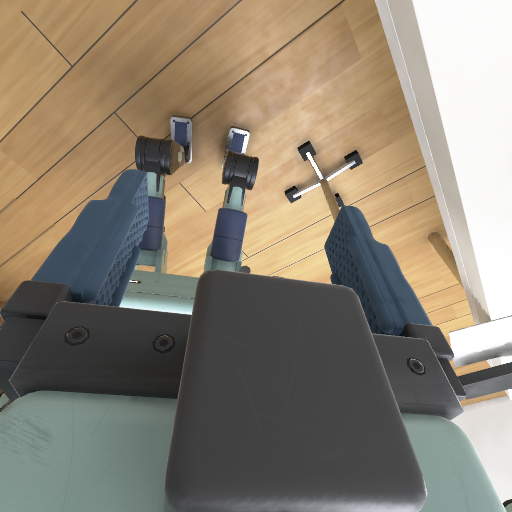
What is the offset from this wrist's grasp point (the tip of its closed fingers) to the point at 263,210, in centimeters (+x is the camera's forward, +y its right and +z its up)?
(114.9, 3.8, 17.2)

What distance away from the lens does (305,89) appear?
100.2 centimetres

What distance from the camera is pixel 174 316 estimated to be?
0.238 ft

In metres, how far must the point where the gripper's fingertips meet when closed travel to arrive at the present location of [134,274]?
0.470

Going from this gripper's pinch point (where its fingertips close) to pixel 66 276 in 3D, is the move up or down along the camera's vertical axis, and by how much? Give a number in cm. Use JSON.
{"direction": "down", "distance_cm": 2.8}

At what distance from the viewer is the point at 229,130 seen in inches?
41.72

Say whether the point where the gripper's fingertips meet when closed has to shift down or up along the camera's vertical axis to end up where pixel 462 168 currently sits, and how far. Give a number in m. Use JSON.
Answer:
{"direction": "up", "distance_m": 0.104}

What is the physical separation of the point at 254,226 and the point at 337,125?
1.717ft

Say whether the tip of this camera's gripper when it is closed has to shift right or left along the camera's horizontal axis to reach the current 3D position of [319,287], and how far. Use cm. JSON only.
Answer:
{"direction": "right", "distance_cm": 1.8}

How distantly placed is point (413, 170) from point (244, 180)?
0.813 meters

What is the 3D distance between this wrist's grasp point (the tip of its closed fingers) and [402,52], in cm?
41.2

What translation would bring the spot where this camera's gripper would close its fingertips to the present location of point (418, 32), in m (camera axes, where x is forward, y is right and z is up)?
(0.183, 0.186, 0.226)

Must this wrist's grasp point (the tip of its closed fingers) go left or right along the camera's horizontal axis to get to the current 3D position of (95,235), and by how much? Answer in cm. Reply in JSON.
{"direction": "left", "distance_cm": 4.7}

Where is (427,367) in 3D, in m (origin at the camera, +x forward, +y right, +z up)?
(0.076, 0.043, -0.028)

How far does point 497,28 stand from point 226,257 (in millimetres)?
561

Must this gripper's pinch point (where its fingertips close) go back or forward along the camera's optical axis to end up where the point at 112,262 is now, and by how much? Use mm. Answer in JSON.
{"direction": "back", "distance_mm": 58}

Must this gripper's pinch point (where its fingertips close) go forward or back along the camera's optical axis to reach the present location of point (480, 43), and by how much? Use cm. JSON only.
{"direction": "forward", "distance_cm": 18.6}

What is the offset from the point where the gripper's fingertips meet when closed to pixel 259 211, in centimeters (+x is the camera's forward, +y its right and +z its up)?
(115.2, 2.1, 16.8)

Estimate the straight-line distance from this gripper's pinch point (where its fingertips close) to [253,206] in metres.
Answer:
1.150

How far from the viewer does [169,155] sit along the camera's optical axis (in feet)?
2.289
